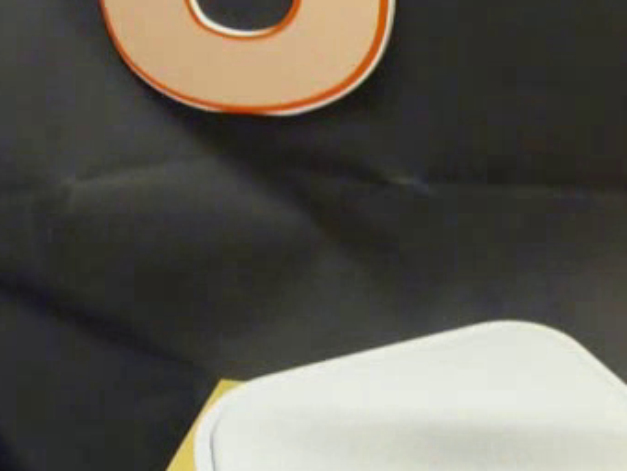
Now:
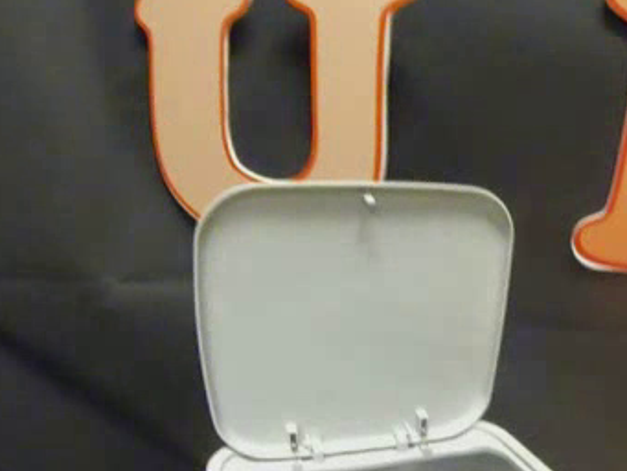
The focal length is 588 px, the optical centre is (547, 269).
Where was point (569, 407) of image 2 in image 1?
[624, 280]
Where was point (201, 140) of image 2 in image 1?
out of view
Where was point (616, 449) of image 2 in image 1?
out of view
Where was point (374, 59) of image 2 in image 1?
out of view
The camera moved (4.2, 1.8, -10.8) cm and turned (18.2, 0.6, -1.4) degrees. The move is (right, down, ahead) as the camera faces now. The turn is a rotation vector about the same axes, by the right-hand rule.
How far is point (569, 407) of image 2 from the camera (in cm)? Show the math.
Same point in image 1: (624, 280)
Lens distortion: too large to triangulate
Depth by eye ≈ 61.8 cm
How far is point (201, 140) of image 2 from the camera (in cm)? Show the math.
Same point in image 1: out of view, so can't triangulate
Depth by eye ≈ 51.4 cm
